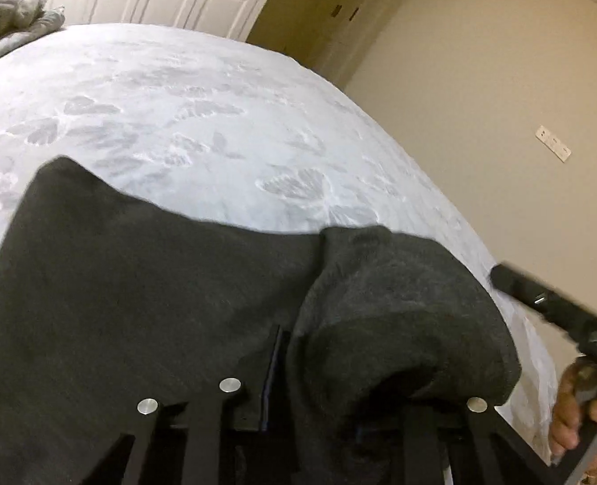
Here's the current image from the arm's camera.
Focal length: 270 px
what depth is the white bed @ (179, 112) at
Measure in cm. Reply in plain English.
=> From where the picture was taken, the white bed @ (179, 112) is about 30.4 cm away.
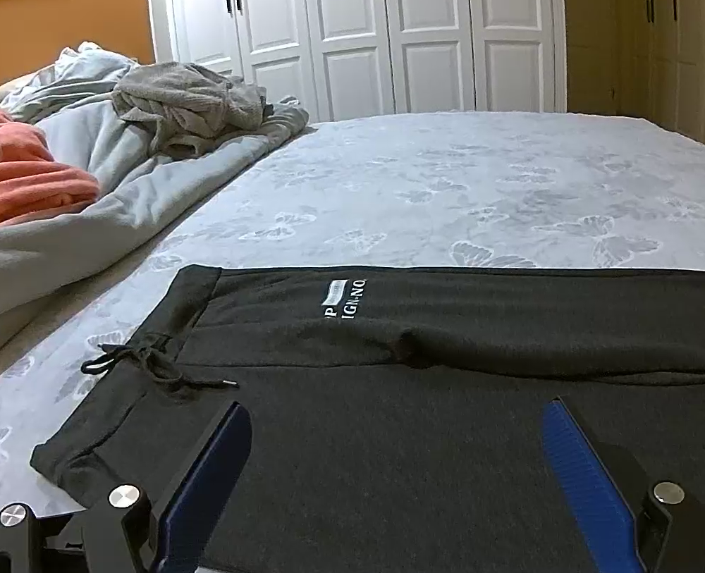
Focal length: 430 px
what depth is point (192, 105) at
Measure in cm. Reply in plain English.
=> From where the picture was taken, point (192, 105) is about 111.2 cm away.
